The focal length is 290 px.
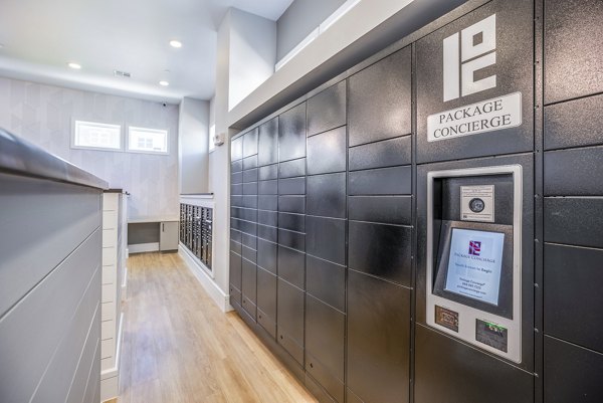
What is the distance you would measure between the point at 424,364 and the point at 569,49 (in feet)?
4.00

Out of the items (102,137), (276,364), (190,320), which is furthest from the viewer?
(102,137)

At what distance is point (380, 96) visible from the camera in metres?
1.44

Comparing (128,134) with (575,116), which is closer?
(575,116)

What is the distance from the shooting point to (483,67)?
1.04m

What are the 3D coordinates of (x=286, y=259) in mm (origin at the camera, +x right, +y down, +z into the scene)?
(-116, 464, 2299)

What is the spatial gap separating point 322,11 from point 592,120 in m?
2.74

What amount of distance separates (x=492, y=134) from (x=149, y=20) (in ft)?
14.2

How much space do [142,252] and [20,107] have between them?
365 centimetres

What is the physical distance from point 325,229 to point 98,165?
6.46 meters

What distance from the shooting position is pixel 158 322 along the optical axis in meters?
3.10

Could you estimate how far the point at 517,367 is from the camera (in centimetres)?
95

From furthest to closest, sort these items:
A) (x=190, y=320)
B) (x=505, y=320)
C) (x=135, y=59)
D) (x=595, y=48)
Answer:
1. (x=135, y=59)
2. (x=190, y=320)
3. (x=505, y=320)
4. (x=595, y=48)

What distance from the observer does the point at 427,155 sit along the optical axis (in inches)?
48.1

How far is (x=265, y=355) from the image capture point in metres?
2.51

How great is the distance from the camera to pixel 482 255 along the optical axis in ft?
3.44

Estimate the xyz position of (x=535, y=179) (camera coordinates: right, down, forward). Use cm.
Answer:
(74, -7, 91)

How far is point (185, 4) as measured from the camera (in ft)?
11.2

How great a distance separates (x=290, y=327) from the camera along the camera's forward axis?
87.8 inches

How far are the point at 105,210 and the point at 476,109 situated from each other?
2.09 metres

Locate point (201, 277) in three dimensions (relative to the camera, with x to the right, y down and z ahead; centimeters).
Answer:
(-154, 118, 445)

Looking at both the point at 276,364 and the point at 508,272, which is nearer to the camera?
the point at 508,272

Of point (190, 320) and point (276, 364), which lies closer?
point (276, 364)
